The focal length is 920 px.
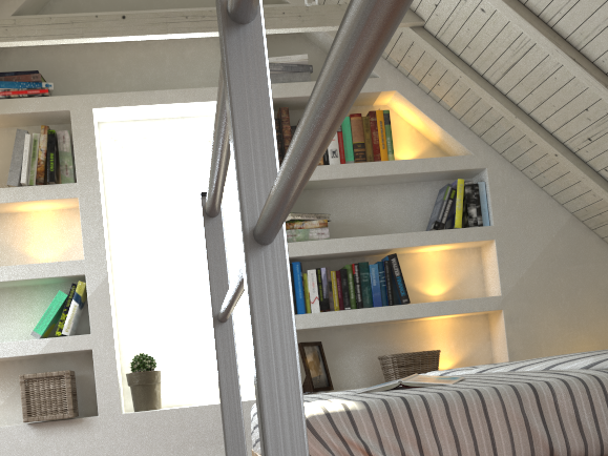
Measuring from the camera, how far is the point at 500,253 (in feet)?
13.8

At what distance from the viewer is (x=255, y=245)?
0.68m

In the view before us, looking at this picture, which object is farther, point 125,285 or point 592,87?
point 125,285

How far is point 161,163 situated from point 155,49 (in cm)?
51

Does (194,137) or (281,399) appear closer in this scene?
(281,399)

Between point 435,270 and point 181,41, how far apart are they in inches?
62.6

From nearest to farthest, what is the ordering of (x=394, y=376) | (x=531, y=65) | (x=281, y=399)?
1. (x=281, y=399)
2. (x=531, y=65)
3. (x=394, y=376)

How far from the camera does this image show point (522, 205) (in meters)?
4.26

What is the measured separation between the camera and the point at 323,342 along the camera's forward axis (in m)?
4.24

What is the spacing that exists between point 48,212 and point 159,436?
1130mm

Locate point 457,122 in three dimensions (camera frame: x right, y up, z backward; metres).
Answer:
(0.70, 0.48, -4.29)

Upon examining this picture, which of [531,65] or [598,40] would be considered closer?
[598,40]

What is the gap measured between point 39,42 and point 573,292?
252cm

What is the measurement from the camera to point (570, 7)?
10.1 feet

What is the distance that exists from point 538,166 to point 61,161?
82.0 inches

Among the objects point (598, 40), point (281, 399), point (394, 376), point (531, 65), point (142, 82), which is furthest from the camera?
point (142, 82)

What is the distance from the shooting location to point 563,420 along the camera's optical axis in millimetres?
2195

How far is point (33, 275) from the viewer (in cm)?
393

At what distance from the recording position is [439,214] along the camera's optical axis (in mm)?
4236

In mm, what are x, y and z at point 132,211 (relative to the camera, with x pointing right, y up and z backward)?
(-805, 73, -4395)

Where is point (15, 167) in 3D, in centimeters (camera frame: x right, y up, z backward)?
(-123, 25, -401)

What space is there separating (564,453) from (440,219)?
2125mm

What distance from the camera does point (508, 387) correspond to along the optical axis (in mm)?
2223
